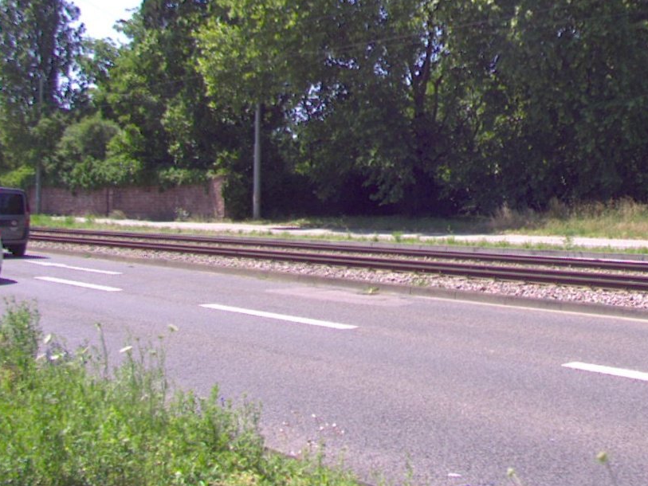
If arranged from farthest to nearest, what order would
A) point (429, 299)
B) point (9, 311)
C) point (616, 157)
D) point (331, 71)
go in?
point (331, 71), point (616, 157), point (429, 299), point (9, 311)

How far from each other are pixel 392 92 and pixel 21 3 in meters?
41.8

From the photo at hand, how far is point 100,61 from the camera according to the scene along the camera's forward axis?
231 feet

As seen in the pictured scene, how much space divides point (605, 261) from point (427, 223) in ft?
55.8

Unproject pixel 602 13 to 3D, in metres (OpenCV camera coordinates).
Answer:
(10.02, -8.06, 27.12)

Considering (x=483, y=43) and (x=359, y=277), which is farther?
(x=483, y=43)

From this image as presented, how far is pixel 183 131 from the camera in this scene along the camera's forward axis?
43270 millimetres

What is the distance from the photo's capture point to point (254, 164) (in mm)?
42678

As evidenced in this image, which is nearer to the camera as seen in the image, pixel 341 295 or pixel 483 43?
pixel 341 295

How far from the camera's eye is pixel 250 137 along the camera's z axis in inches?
1726

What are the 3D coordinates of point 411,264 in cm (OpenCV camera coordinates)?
(195, 46, 1752)

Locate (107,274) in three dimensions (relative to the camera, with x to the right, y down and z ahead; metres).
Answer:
(-4.43, 0.61, 17.66)

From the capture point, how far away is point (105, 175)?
51152 millimetres

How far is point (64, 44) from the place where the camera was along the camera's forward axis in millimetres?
64186

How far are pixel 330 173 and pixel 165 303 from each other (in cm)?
2717

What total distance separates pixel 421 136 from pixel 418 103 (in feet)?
6.11

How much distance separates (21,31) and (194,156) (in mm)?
26844

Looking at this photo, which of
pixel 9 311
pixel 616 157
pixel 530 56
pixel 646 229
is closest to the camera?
pixel 9 311

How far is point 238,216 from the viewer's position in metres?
40.8

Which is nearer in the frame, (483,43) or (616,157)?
(483,43)

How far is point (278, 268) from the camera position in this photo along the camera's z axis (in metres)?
17.2

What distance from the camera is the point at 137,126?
47761 millimetres

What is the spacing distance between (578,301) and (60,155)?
50.6 m
